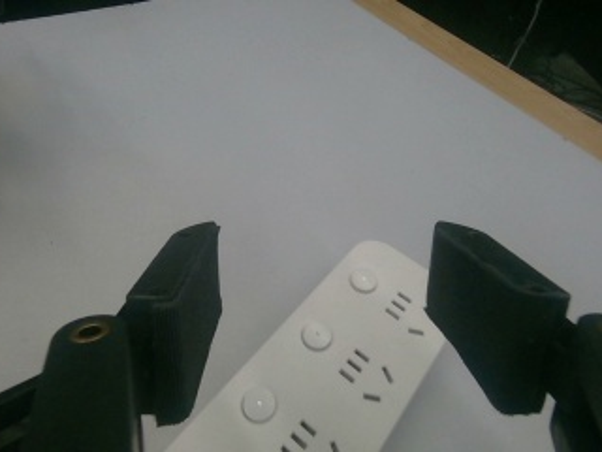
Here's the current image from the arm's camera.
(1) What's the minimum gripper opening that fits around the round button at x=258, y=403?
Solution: 1.4 centimeters
